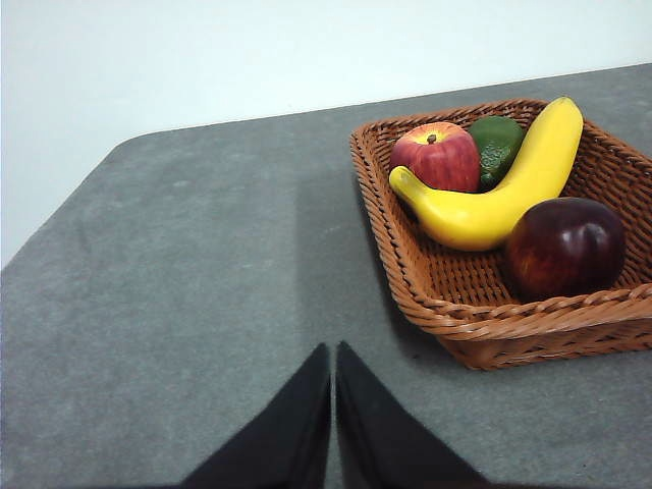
* **depth to the plum seen at [565, 246]:** 24.6 cm.
* **camera-to-green fruit seen at [495, 145] distance:** 37.8 cm.
* **depth reading for the brown wicker basket seen at [478, 326]:** 20.4 cm.
* **farther from viewpoint the spot at [405, 438] vs the yellow banana seen at [500, 193]:** The yellow banana seen at [500, 193].
* **the spot at [337, 148] camera depth:** 56.5 cm.
* **distance from the yellow banana seen at [500, 193] to the plum seen at [565, 246]:** 8.1 cm.
* **extra camera distance the red apple seen at [434, 156] compared to the spot at [21, 460]:** 9.2 cm.
* **the spot at [54, 118] depth estimate:** 67.2 cm.
